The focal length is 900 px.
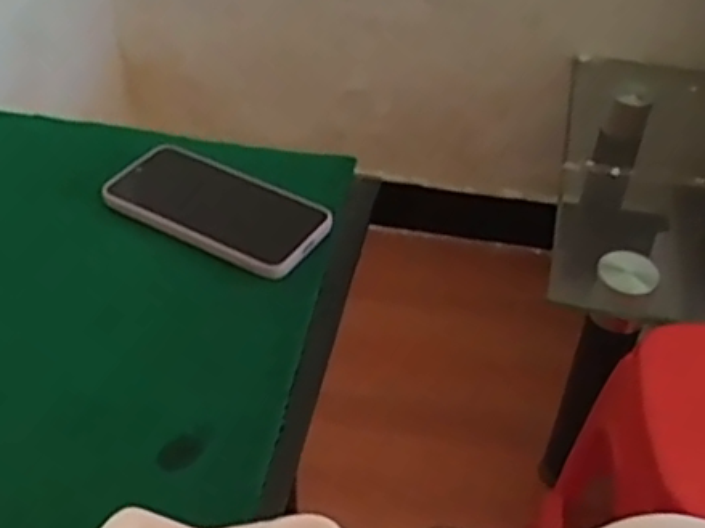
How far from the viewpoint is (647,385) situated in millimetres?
1058

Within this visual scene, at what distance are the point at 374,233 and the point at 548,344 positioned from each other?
0.408m

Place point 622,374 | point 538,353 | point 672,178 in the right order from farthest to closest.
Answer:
1. point 538,353
2. point 672,178
3. point 622,374

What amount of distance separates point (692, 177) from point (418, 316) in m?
0.487

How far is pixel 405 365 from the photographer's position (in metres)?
1.475

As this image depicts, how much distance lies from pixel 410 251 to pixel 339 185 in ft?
3.179

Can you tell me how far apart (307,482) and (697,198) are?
0.759 metres

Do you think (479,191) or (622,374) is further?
(479,191)

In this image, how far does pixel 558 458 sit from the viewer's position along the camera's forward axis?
1273mm

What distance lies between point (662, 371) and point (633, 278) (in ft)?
0.390

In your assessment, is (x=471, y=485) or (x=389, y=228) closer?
(x=471, y=485)

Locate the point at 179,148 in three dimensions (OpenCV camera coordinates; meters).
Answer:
(-0.132, -0.088, 0.699)

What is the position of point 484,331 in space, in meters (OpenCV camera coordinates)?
(0.218, 0.111, 1.479)

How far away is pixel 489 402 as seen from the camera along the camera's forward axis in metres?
1.464

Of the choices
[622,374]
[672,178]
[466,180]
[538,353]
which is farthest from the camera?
[466,180]

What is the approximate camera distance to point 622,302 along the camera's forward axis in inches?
42.34

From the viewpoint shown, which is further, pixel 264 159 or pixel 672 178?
pixel 672 178

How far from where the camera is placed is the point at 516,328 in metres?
1.471

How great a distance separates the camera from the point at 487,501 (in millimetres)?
1452

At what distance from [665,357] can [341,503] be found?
24.61 inches

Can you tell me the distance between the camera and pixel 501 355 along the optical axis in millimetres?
1469

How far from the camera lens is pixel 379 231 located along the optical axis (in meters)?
1.714

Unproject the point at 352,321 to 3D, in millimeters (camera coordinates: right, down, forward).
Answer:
(0, 95, 1478)
